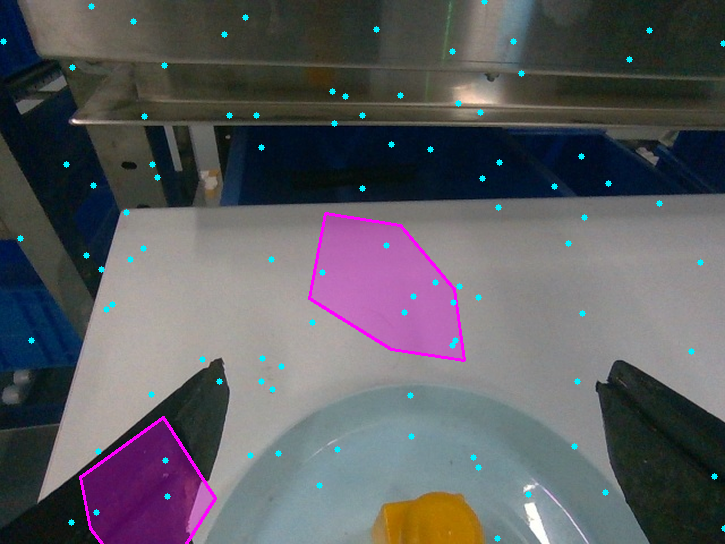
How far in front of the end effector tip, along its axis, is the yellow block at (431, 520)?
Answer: 9 mm
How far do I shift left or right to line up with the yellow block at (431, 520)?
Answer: Right 10 mm
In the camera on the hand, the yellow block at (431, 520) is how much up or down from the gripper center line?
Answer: Down 65 mm
